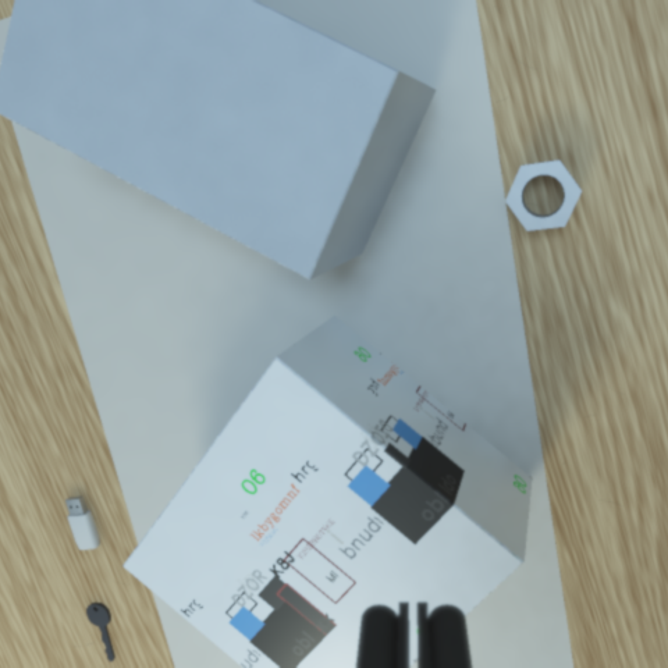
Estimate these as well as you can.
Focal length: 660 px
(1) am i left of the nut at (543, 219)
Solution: Yes
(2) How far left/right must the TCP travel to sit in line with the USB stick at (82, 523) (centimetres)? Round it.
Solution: Left 23 cm
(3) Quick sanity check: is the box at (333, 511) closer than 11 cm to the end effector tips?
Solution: No
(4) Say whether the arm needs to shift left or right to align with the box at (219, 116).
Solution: Left
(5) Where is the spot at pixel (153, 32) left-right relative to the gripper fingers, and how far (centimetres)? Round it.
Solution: Left 11 cm
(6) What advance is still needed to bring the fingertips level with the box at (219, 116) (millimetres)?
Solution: Approx. 212 mm
